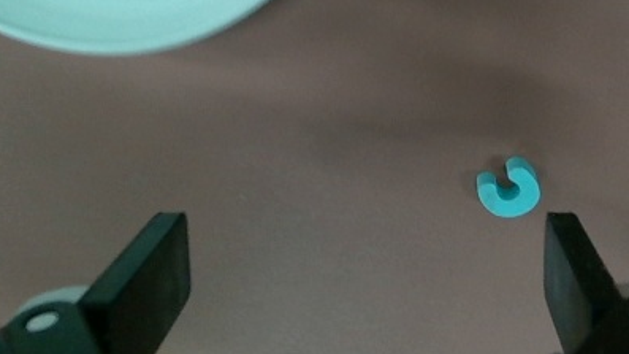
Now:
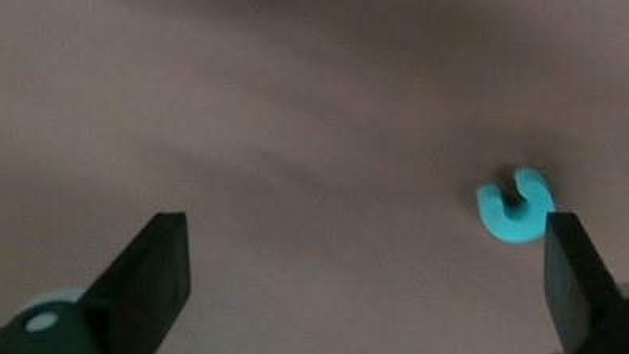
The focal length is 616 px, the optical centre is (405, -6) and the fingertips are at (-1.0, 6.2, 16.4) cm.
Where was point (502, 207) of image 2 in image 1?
[497, 190]
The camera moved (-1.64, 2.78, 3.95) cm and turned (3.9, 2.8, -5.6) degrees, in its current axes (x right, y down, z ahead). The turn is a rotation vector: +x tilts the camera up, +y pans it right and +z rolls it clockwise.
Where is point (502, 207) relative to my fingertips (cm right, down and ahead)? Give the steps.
In image 1: (497, 190)
Lens distortion: small
With the camera's turn undone = (497, 190) rotated by (-3.9, -2.8, 5.6) degrees = (446, 243)
Disparity in x = 446 - 502 = -56 px
Pixels from centre = 446 - 405 = 41 px
Depth = (focal length * move right - pixels from centre * move ahead) / disparity = (616 * (-1.64) - 41 * 3.95) / (-56) = (-1010.24 - 161.95) / (-56) = -1172.19 / (-56) = 20.9 cm
Right of the camera = (x - centre x) * depth / focal length = (502 - 405) * 20.9 / 616 = 3.3 cm
Down from the camera = (y - centre y) * depth / focal length = (207 - (-6)) * 20.9 / 616 = 7.2 cm
Offset = (right, down, depth) - fingertips = (3.3, 7.2, 20.9) - (-1.0, 6.2, 16.4) = (4.3, 1.0, 4.5) cm
Between the fingers? no
